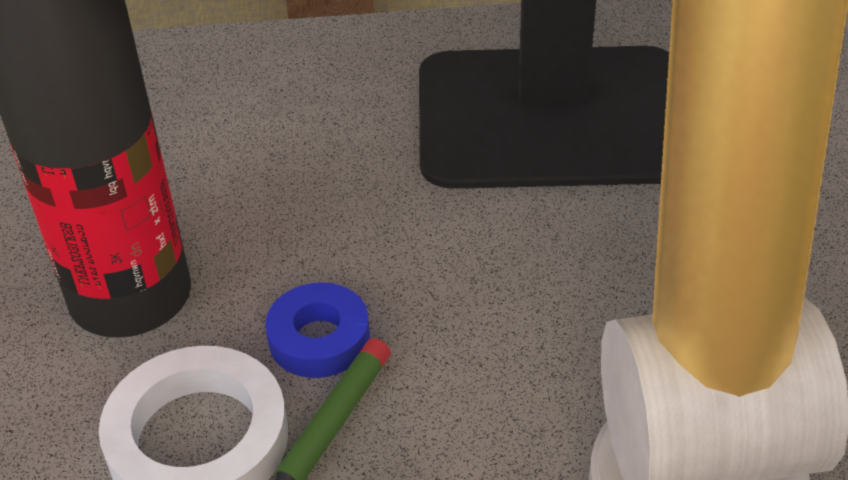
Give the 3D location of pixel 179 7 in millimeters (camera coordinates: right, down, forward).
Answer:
(-471, -447, 2334)

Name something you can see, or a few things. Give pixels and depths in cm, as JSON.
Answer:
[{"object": "monitor", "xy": [544, 108], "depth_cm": 98.6}]

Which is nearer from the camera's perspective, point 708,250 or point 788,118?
point 788,118

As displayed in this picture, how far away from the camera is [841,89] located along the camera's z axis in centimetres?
101.0

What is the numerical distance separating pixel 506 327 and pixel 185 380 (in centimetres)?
21.9

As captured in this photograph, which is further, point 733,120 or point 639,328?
point 639,328

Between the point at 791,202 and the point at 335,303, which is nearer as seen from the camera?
the point at 791,202

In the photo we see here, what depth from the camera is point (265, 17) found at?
2303 mm

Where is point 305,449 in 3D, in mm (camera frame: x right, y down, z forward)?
(-73, 128, 744)

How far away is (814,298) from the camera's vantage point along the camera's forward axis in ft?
2.772

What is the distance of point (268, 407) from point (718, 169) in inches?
13.56

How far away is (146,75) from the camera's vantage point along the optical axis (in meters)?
1.049

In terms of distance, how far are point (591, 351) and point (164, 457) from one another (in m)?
0.288

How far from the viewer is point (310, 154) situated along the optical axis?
3.178 ft

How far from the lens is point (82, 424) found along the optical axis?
78.4 centimetres

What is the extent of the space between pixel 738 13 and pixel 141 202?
1.366 feet

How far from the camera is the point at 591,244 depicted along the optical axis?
88.8cm

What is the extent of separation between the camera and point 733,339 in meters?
0.590
